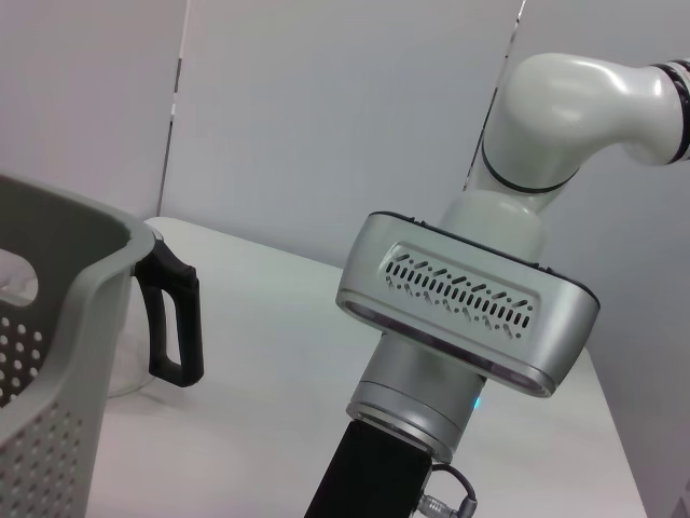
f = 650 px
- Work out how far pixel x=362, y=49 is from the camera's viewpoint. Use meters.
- 0.806 m
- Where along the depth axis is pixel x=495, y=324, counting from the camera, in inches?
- 11.7 in
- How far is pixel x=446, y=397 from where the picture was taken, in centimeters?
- 32.5 cm
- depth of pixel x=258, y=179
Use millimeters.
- 877 mm
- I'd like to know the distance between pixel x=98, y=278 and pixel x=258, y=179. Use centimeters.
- 65.3 cm
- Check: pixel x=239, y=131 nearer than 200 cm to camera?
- Yes
